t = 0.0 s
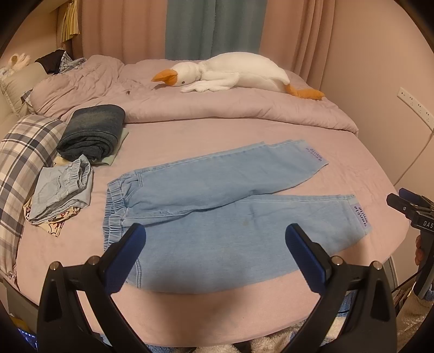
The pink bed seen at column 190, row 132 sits 54.3 cm from the camera.
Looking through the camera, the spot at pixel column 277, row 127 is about 62.9 cm away.
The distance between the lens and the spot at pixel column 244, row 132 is 57.3 cm.
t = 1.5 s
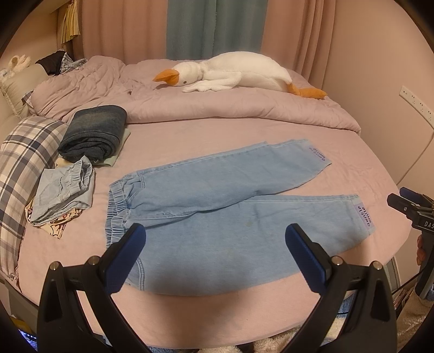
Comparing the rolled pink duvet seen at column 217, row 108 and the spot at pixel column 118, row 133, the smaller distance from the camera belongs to the spot at pixel column 118, row 133.
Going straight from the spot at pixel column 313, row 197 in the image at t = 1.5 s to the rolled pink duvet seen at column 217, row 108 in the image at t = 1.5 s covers 44.6 cm.
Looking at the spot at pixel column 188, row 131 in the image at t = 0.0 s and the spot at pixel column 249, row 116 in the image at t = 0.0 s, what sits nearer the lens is the spot at pixel column 188, row 131 in the image at t = 0.0 s.
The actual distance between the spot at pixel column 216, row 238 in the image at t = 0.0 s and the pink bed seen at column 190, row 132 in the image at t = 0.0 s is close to 36.7 cm.
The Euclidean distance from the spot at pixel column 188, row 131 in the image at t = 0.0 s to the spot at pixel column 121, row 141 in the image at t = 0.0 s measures 23.2 cm.
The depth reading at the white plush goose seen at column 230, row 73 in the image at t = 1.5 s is 67.4 cm.
